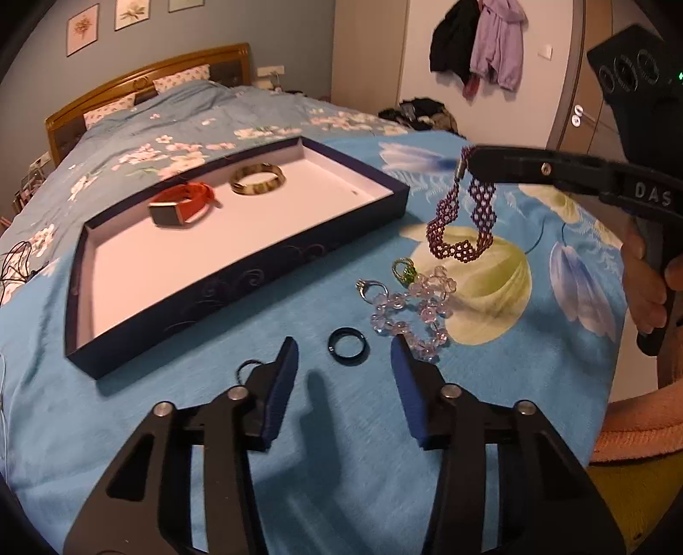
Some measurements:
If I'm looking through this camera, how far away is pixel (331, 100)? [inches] 89.0 in
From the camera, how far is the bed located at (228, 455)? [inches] 1.9 in
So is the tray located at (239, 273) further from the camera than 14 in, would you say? nope
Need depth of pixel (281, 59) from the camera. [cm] 168.7 cm
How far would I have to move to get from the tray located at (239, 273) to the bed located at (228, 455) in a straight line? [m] 0.113 m
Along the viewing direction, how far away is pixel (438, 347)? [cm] 14.7 cm
